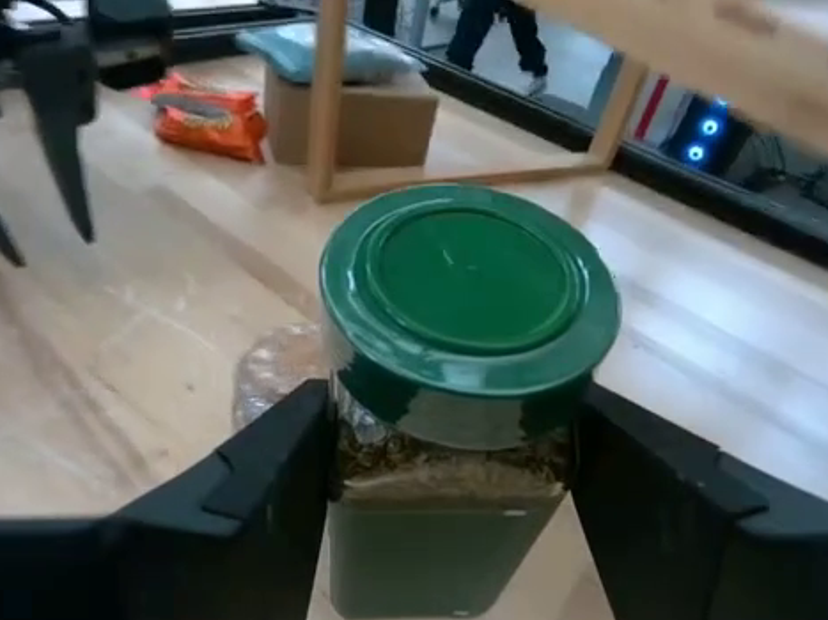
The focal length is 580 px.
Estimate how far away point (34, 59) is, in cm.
23.1
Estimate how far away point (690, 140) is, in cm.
246.9
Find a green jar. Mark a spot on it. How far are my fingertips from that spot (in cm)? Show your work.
Where the fingertips would meet: at (452, 411), depth ≈ 10.9 cm
Green jar: at (468, 294), depth ≈ 8.2 cm
Ahead = object depth - fingertip depth = 8.2 - 10.9 = -2.7 cm
Right of the fingertips ≈ 0.0 cm
Down from the fingertips ≈ -2.1 cm
Straight-line distance = √(ahead² + right² + down²) = √((-2.7)² + 0.0² + (-2.1)²) = 3.4 cm
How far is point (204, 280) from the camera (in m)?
0.279
